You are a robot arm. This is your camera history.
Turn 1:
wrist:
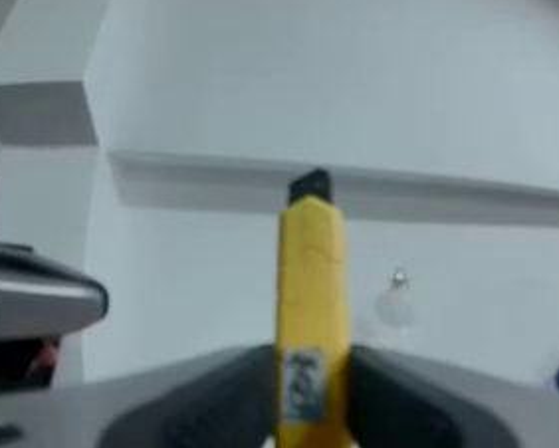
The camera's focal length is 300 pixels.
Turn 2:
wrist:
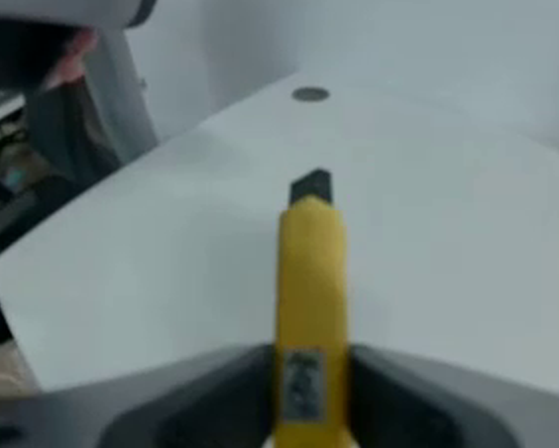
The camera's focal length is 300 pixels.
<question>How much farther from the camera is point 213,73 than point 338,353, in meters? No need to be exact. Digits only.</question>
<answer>0.66</answer>
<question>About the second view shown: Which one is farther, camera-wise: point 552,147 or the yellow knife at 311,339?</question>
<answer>point 552,147</answer>
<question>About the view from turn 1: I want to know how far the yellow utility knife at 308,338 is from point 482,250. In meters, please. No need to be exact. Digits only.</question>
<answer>1.31</answer>
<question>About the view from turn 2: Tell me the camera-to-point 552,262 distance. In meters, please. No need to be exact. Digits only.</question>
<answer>0.23</answer>
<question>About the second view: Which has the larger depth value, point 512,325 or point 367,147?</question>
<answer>point 367,147</answer>
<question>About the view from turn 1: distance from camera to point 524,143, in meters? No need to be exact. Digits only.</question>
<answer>0.99</answer>
